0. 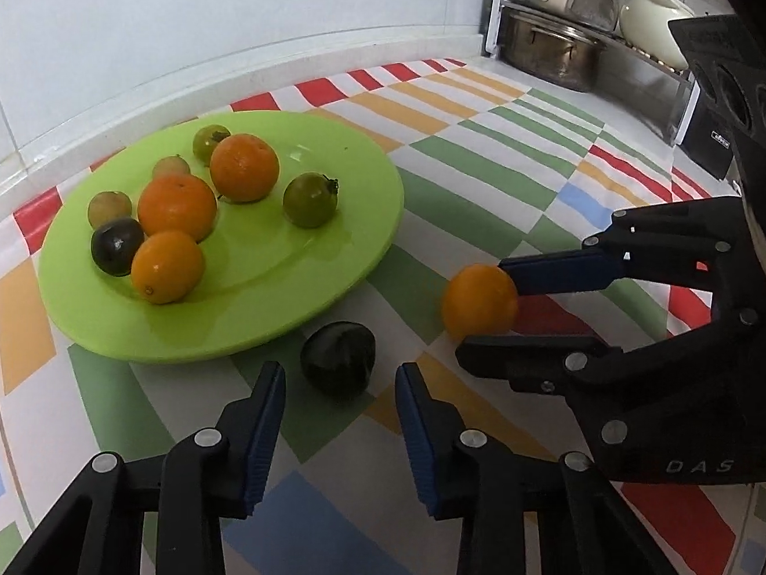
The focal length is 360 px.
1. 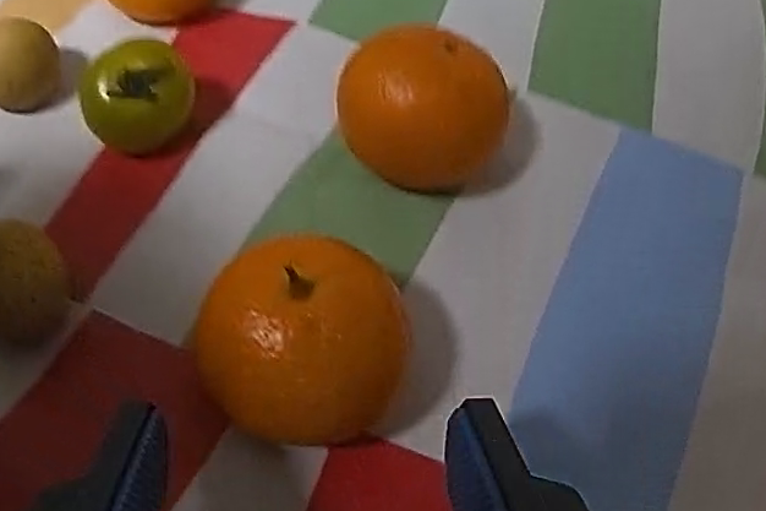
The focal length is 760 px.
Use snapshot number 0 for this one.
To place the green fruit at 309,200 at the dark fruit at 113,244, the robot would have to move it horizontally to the left in the image.
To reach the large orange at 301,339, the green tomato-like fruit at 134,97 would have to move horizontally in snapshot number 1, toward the right.
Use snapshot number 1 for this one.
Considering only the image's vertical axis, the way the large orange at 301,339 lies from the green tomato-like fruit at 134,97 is down.
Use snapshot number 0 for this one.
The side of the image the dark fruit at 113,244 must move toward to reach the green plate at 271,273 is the right.
